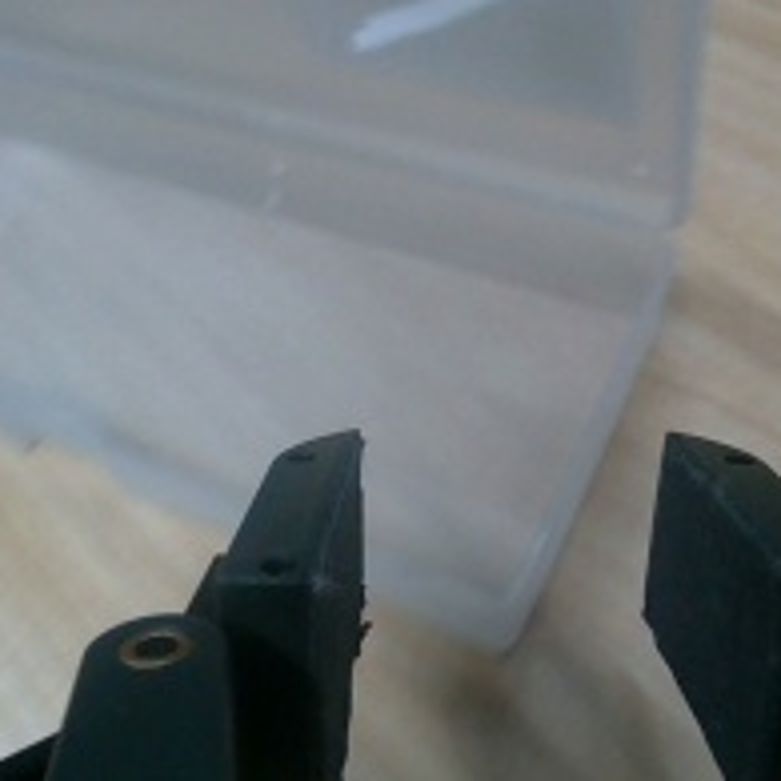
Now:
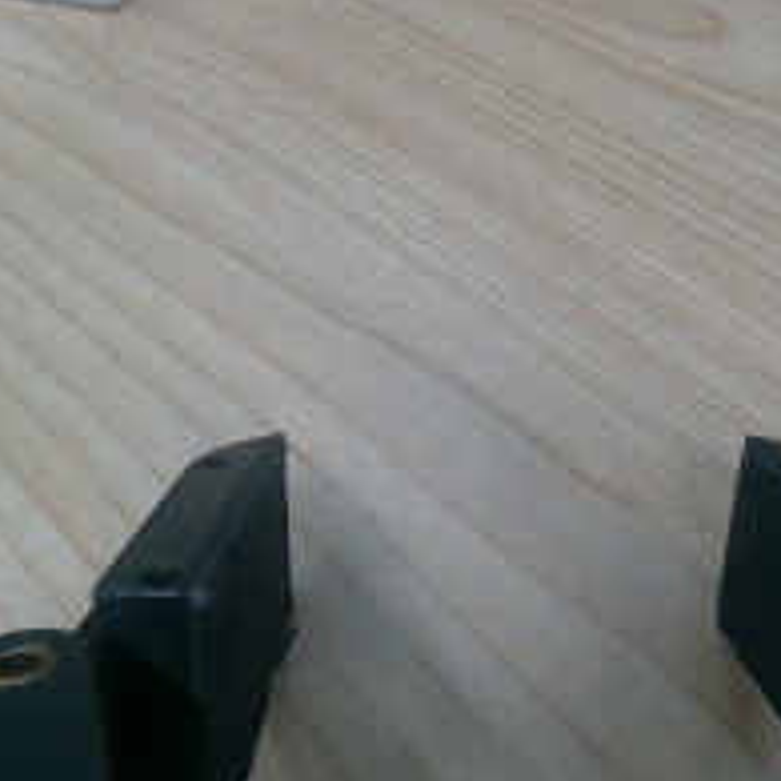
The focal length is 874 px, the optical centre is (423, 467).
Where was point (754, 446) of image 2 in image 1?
on the gripper
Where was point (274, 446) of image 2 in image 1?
on the gripper
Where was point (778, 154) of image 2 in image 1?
out of view
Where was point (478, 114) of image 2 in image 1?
out of view
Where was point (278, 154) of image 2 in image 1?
hidden
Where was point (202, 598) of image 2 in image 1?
on the gripper
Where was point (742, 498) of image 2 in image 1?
on the gripper
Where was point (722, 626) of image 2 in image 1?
on the gripper
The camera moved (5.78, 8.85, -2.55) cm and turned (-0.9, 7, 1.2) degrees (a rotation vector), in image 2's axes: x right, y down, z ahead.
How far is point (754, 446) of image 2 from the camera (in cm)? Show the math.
Match in image 1: it moves with the camera, so can't triangulate
Estimated depth ≈ 8.7 cm
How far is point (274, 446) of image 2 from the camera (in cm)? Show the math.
Match in image 1: it moves with the camera, so can't triangulate
Estimated depth ≈ 9.0 cm
